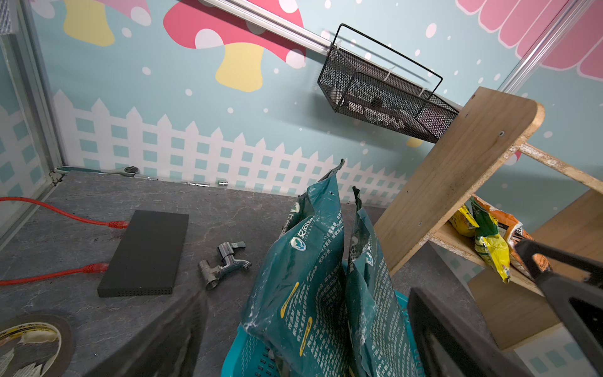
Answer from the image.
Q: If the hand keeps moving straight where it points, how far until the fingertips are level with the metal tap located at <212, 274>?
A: 8.9 inches.
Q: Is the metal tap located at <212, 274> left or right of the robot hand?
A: Left.
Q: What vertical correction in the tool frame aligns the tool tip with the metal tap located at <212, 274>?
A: Down: 9.6 inches.
